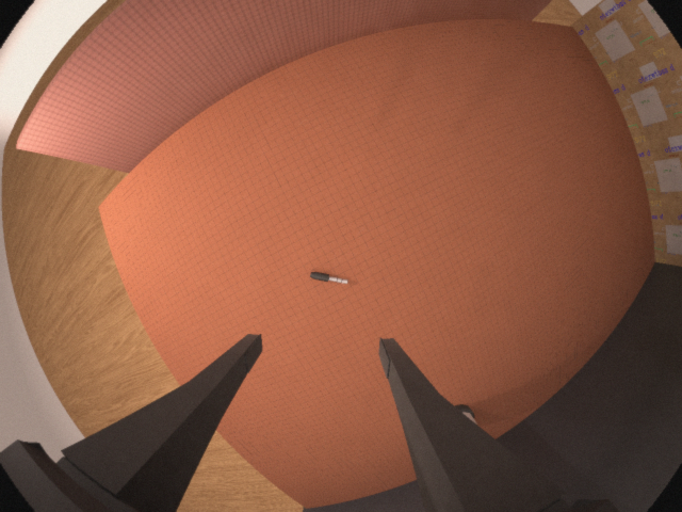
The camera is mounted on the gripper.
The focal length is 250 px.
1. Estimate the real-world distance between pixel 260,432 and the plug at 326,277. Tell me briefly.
Somewhere around 376 millimeters.
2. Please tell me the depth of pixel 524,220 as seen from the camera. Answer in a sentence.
That's 379 millimeters.
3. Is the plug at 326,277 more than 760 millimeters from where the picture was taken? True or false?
false
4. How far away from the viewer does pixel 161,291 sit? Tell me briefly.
381 millimeters or so.
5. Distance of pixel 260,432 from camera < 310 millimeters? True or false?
false
